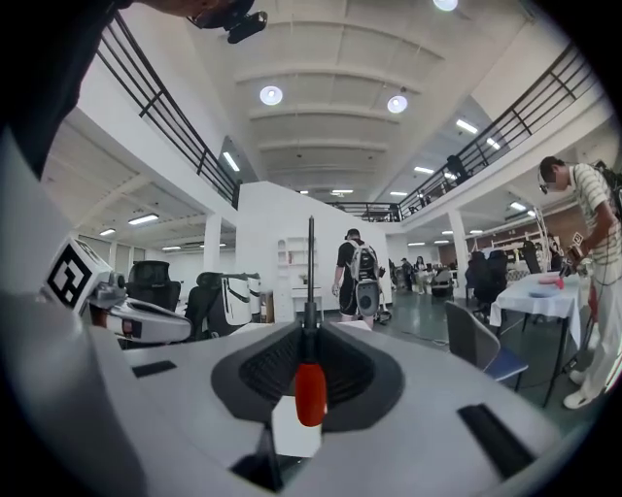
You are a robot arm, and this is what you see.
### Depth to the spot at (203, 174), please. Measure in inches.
About 92.1 inches.

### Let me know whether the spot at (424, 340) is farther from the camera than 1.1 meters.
yep

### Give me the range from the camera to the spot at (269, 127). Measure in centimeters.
It's about 436.5 centimeters away.

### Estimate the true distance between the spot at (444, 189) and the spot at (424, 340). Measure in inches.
It comes to 166.6 inches.

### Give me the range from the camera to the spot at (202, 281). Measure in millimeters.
About 1203 millimeters from the camera.

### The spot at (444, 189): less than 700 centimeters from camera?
yep

